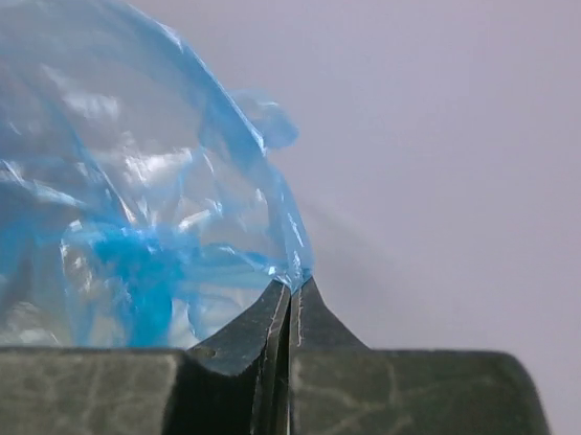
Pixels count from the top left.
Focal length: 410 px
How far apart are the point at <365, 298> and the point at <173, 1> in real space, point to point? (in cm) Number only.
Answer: 28.2
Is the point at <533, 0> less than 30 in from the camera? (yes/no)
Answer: Yes
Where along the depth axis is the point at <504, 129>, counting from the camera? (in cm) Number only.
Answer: 29.2
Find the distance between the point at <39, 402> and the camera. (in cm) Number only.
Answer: 3.2
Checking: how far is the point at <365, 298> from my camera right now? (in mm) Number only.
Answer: 325
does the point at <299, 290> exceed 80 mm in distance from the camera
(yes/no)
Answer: Yes
